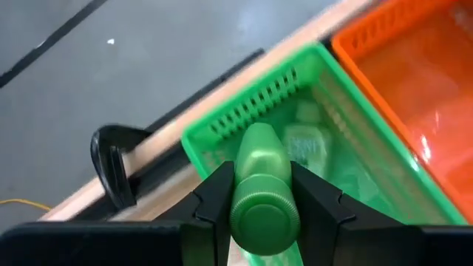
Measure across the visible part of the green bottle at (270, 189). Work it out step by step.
Physical size: about 1.8 cm
Endpoints: (235, 189), (290, 189)
Size in the image = 290 - 235 = 55 px
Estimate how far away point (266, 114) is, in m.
0.206
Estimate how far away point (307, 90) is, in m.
0.196
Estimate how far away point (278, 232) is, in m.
0.072
